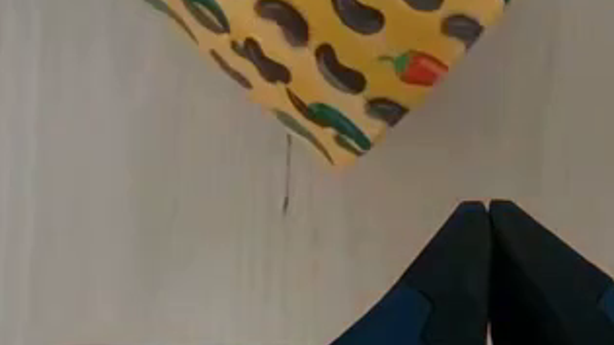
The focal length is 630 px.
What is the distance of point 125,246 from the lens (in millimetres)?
170

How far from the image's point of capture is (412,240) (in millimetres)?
164

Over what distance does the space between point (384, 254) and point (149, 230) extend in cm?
5.9

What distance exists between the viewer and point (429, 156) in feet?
0.529

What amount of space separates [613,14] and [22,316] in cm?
16.9

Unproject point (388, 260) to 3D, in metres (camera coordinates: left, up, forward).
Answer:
(-0.022, -0.023, 0.165)

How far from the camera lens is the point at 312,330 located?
0.168 m

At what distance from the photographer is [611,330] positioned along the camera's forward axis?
0.060 m

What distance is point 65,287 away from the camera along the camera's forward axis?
0.172m

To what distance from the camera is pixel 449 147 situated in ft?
0.526

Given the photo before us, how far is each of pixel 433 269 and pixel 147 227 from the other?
0.350 ft

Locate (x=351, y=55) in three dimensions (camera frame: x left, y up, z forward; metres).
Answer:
(-0.008, 0.019, 0.104)

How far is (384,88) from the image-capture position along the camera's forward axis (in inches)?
4.13

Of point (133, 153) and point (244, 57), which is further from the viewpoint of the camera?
point (133, 153)

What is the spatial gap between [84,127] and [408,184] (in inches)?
3.22

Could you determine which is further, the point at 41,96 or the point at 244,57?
the point at 41,96

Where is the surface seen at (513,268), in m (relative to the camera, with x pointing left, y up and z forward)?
(-0.027, -0.012, 0.079)

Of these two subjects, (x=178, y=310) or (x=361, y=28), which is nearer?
(x=361, y=28)

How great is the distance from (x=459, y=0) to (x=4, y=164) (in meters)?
0.124

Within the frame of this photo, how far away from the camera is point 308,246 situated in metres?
0.166

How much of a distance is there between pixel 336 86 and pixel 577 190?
0.086 m
